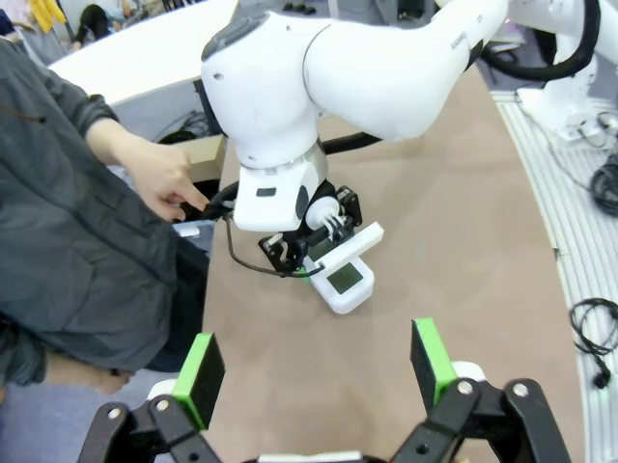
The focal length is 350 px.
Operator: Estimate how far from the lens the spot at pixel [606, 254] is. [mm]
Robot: I'd say 614 mm.
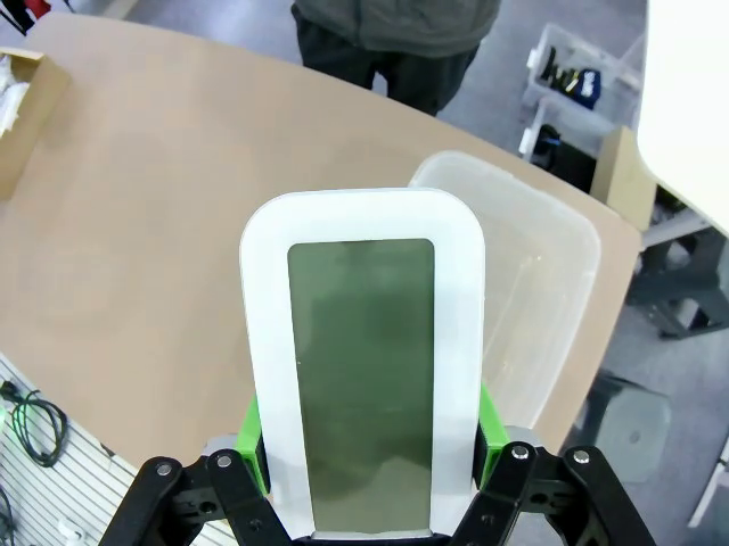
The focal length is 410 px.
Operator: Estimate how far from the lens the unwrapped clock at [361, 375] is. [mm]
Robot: I'd say 108 mm.
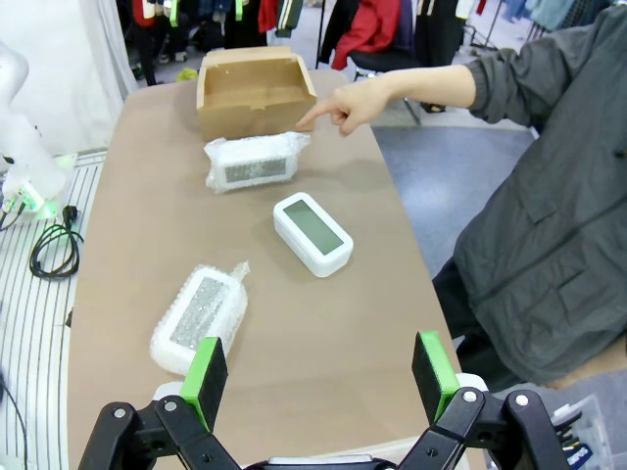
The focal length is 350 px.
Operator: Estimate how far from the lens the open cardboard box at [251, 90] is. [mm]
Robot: I'd say 824 mm.
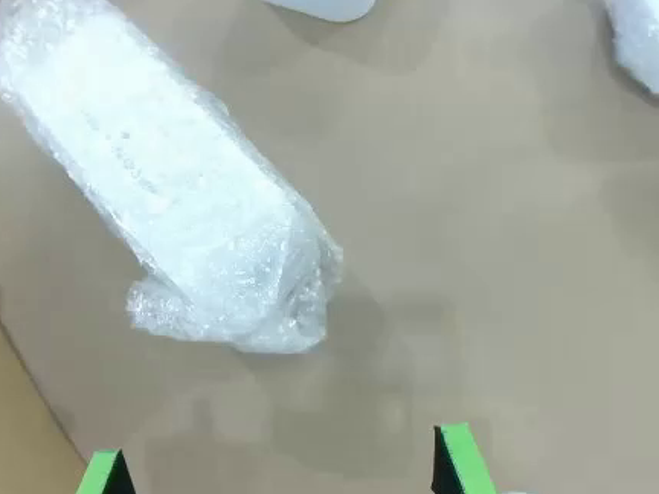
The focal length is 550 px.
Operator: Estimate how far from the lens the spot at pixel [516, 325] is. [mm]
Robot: I'd say 242 mm.
